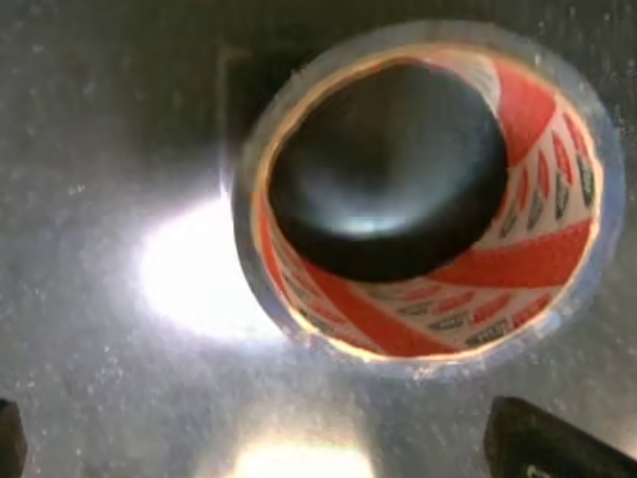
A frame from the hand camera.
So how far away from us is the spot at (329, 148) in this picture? 165 mm
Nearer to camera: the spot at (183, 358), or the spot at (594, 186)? the spot at (594, 186)
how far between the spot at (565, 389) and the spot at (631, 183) 77 mm
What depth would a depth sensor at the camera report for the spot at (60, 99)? 157 mm
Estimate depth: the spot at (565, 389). 195 mm
